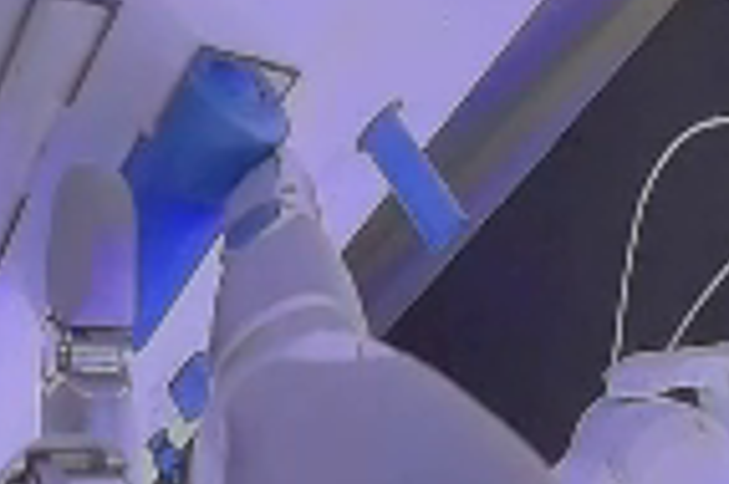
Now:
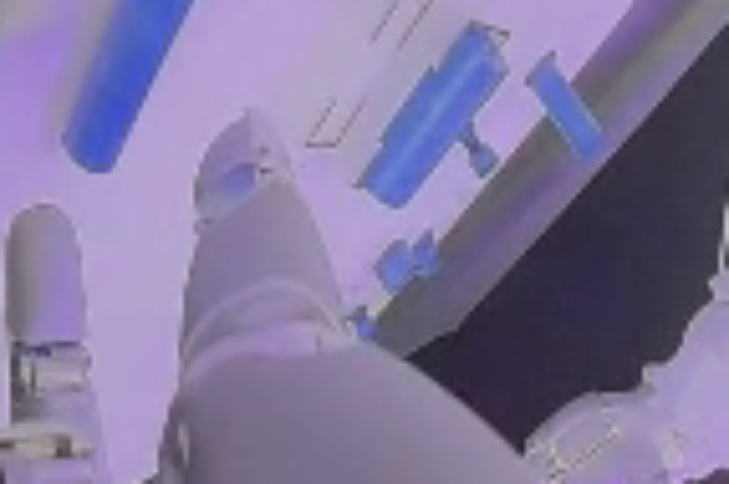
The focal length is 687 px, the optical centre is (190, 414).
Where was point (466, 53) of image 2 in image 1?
[201, 110]
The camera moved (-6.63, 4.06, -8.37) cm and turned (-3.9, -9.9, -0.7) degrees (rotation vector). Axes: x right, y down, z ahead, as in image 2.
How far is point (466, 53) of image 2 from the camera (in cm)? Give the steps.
Same point in image 1: (201, 110)
Lens distortion: too large to triangulate
Estimated depth ~ 20.2 cm
